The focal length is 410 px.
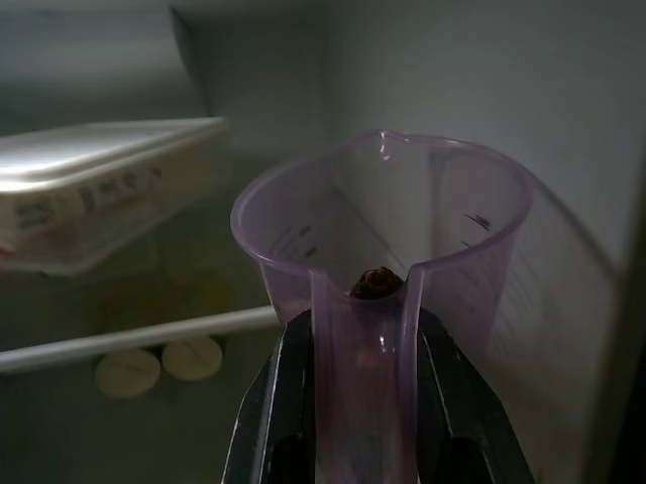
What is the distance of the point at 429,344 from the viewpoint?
0.078 m

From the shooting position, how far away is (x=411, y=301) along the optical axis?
0.081m

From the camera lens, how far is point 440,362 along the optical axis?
0.244ft

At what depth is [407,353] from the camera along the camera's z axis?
0.271 ft

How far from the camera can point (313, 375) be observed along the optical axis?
80 mm

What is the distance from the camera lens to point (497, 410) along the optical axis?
0.222 ft

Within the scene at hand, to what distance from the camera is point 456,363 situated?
0.072 meters

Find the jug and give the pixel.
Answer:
(384, 253)

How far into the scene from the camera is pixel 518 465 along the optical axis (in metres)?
0.061
